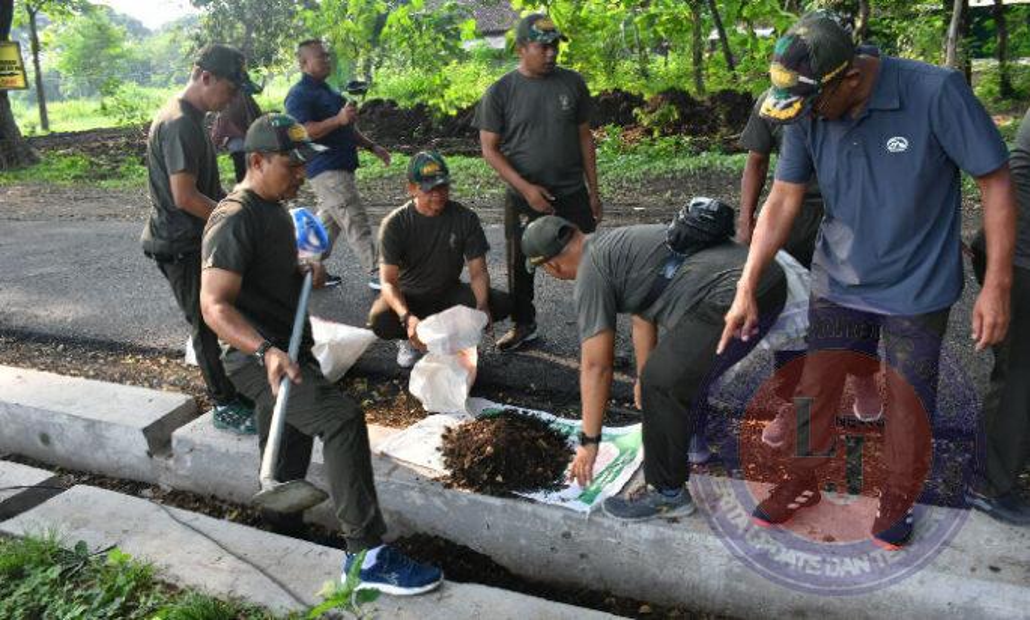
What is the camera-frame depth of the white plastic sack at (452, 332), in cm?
438.7
